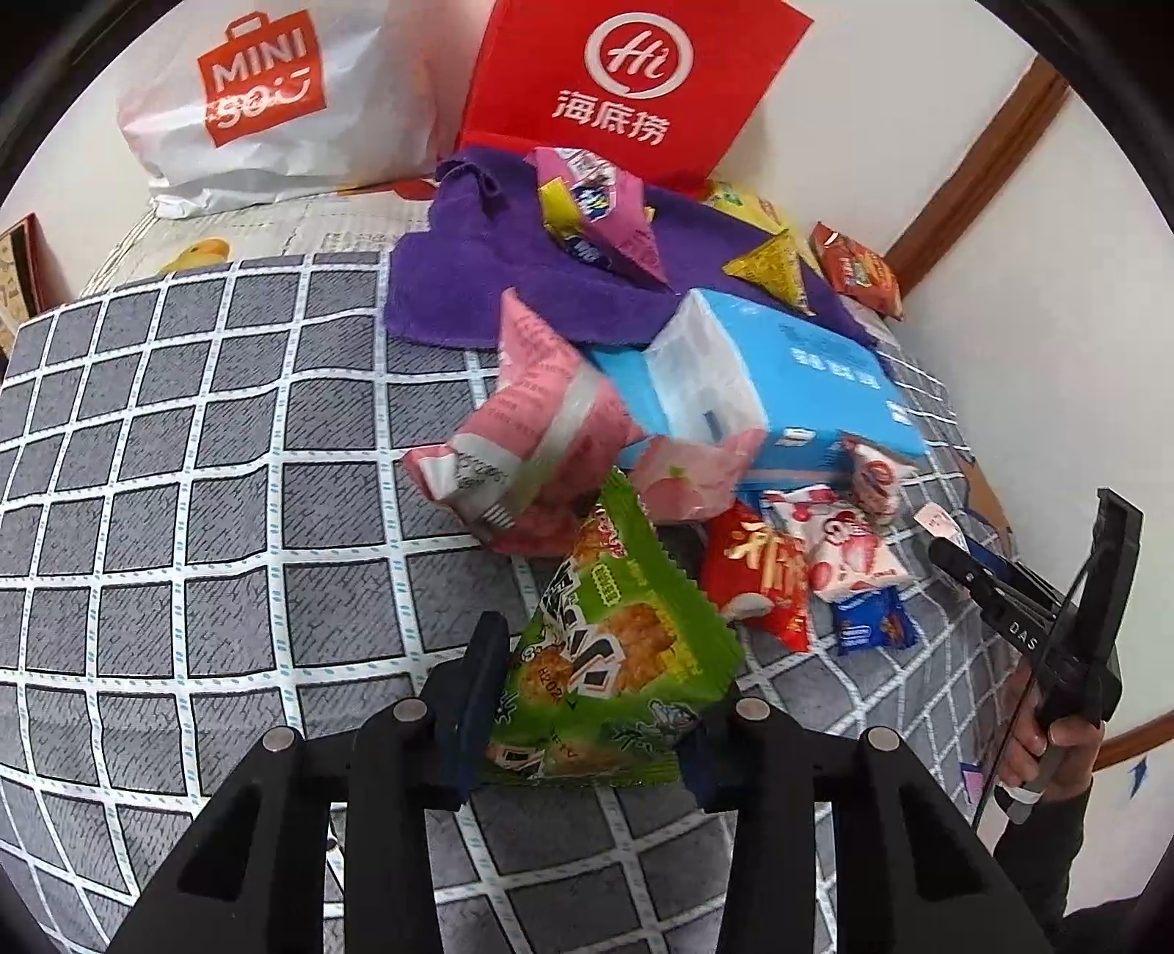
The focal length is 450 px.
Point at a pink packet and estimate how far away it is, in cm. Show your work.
Location: (544, 442)
Edge pixels: (468, 528), (579, 354)
Apparent size = sqrt((579 - 468)^2 + (528 - 354)^2) = 206 px
Actual size: about 6.3 cm
Depth = focal length * actual size / apparent size = 450 * 6.3 / 206 = 13.8 cm
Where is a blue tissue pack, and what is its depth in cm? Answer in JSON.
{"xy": [731, 365], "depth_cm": 17.3}
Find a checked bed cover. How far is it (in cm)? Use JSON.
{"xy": [226, 558], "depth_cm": 11.8}
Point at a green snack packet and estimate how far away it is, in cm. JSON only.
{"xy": [625, 650], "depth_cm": 8.2}
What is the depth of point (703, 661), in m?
0.072
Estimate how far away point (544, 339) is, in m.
0.135
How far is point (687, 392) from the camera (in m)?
0.202
